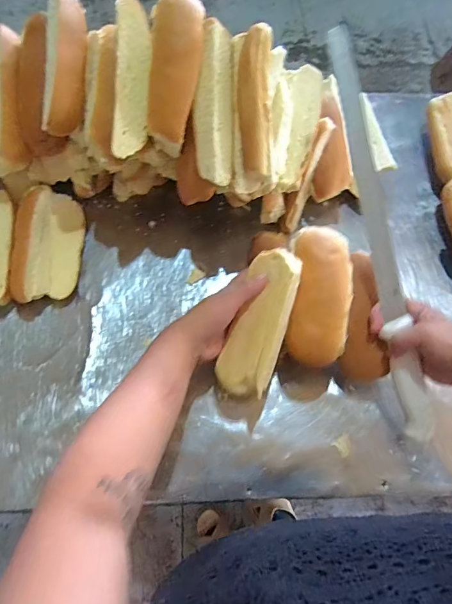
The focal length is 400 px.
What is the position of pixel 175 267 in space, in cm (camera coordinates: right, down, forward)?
(-7.0, -4.7, 55.7)

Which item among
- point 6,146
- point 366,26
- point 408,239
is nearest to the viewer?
point 6,146

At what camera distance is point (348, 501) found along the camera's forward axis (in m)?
0.442

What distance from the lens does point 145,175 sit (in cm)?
52.4

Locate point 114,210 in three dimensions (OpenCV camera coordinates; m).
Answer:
(-0.164, -0.134, 0.592)

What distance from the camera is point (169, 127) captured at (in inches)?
16.96

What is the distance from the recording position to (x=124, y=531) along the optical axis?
0.292 m

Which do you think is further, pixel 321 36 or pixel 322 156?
pixel 321 36

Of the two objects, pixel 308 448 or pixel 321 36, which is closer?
pixel 308 448

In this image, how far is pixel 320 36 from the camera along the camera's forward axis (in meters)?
1.980

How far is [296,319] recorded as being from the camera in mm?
439

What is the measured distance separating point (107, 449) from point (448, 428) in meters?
0.395

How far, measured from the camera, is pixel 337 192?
547 millimetres

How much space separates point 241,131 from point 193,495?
15.87 inches

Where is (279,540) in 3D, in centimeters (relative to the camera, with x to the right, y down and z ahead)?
(3.2, 14.1, 23.8)

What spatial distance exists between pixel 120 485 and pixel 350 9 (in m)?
2.327

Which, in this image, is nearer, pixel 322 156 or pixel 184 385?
pixel 184 385

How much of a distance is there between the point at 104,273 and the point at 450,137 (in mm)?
527

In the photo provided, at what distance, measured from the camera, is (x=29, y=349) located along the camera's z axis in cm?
51.3

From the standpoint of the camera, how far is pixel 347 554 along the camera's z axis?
0.748ft

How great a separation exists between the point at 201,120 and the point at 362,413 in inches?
15.16

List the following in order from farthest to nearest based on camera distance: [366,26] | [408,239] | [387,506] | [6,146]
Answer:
[366,26]
[408,239]
[6,146]
[387,506]

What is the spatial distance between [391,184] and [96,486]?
21.53 inches
